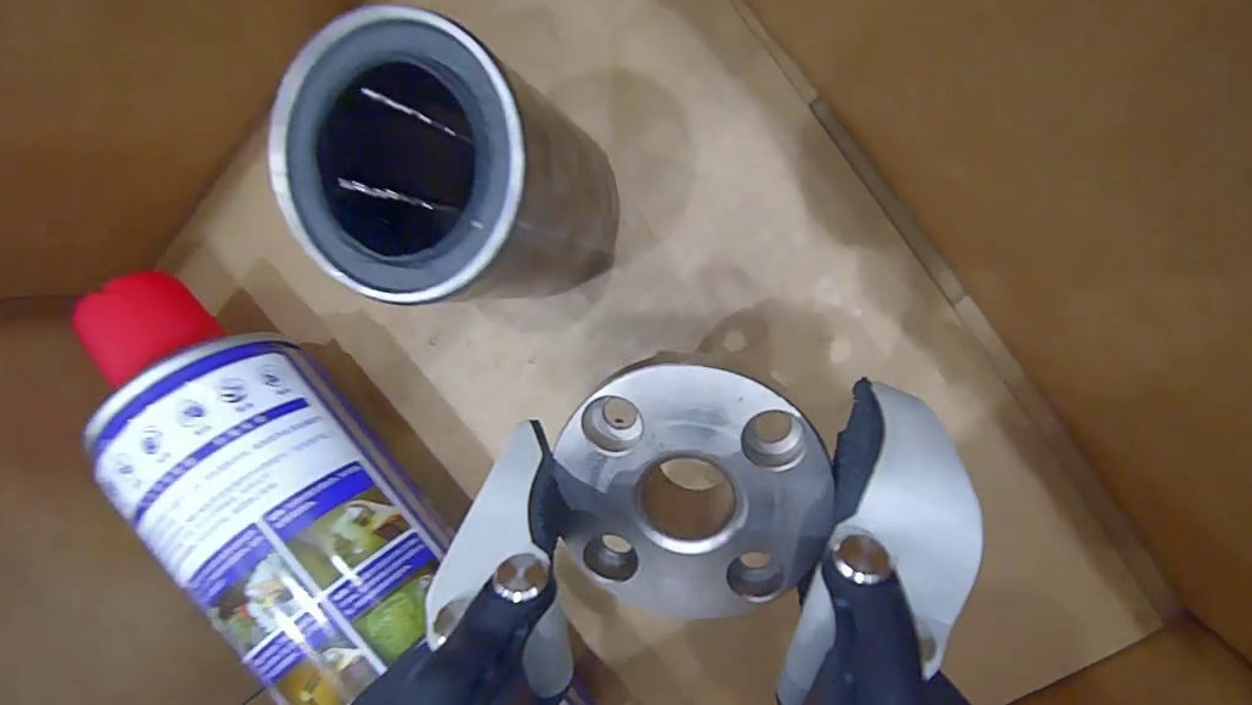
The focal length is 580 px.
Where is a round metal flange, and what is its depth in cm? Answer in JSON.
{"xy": [658, 490], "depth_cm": 11.6}
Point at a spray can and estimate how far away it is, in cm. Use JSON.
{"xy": [226, 450], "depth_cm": 14.5}
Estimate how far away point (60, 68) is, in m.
0.128
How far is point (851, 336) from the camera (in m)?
0.161
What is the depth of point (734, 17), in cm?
14.9
